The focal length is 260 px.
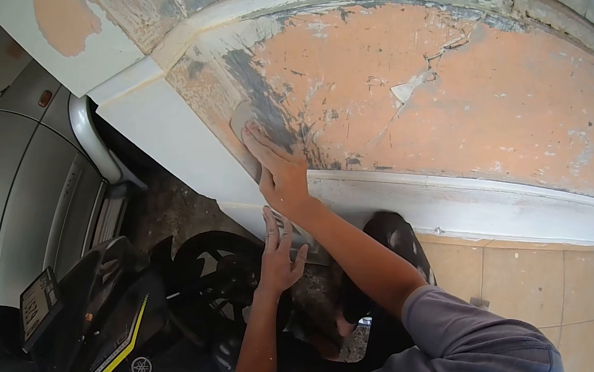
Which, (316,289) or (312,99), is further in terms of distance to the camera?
(316,289)

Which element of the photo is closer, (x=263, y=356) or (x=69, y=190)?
(x=263, y=356)

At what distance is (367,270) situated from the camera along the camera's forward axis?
0.371m

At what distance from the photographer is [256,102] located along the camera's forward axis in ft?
1.093

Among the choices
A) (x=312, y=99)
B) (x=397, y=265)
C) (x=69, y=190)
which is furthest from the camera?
(x=69, y=190)

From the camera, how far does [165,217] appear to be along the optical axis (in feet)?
4.326

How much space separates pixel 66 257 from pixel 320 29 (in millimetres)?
1088

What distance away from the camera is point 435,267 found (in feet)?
2.123

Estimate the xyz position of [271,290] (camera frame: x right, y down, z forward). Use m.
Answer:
(-0.048, 0.196, 0.450)

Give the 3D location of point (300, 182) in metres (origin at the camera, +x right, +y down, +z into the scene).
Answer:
(0.004, -0.005, 0.351)

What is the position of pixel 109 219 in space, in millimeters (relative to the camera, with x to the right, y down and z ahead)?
(-876, 125, 944)

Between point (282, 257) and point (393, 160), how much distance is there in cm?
26.7

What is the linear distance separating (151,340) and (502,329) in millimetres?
519

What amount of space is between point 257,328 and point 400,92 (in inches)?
17.79

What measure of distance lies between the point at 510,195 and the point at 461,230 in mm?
212

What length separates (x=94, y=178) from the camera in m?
0.863

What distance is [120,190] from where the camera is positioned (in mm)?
1006

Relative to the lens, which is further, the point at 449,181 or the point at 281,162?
the point at 449,181

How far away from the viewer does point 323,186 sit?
20.56 inches

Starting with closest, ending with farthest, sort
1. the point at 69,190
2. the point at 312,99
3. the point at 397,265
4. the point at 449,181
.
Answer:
the point at 312,99 → the point at 397,265 → the point at 449,181 → the point at 69,190

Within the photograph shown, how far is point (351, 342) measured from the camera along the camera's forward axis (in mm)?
821

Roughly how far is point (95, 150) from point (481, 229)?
1431 mm

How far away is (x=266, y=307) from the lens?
43.8 cm
